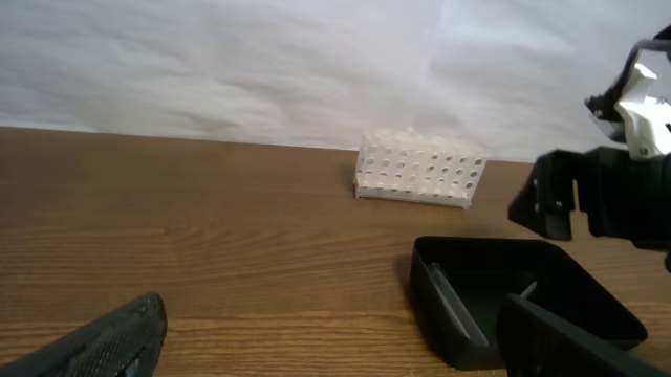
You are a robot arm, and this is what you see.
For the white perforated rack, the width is 3.8 inches.
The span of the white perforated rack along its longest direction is 7.3 inches.
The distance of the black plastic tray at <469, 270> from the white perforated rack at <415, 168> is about 6.4 inches.
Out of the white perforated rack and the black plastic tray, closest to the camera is the black plastic tray.
